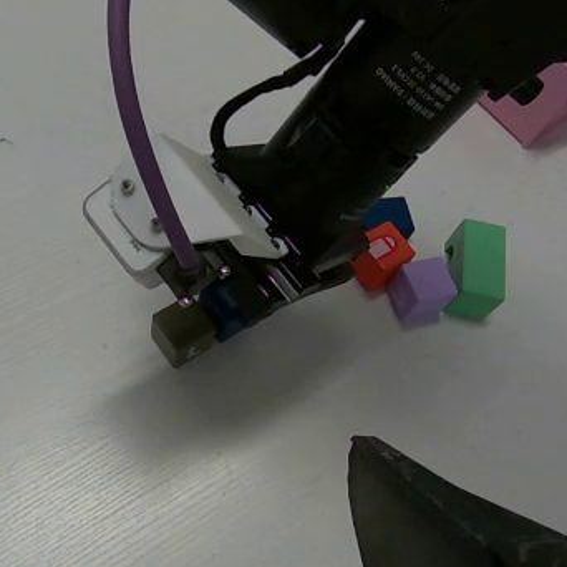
- When the green block @ (x=476, y=244) is dragged toward the photo's centre, which side of it leads, right or left?
- left
- Drag the purple block @ (x=421, y=287) horizontally toward the nearest side edge of the frame. Which of its sides is at the front, right or left?
- right
